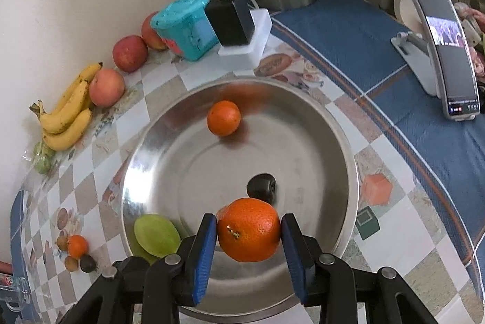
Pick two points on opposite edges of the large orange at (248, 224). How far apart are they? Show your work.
Actual size ~ 3.8 cm
Opposite edges: (247, 197), (250, 262)
Size in pixels = sqrt((250 - 247)**2 + (262 - 197)**2) = 65 px
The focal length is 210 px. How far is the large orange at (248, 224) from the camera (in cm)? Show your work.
Distance = focal length * actual size / size in pixels = 210 * 3.8 / 65 = 12.3 cm
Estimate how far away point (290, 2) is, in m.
0.287
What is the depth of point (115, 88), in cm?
30.0
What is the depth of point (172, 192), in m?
0.223
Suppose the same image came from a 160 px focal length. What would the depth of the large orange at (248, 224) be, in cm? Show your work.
Distance = focal length * actual size / size in pixels = 160 * 3.8 / 65 = 9.4 cm
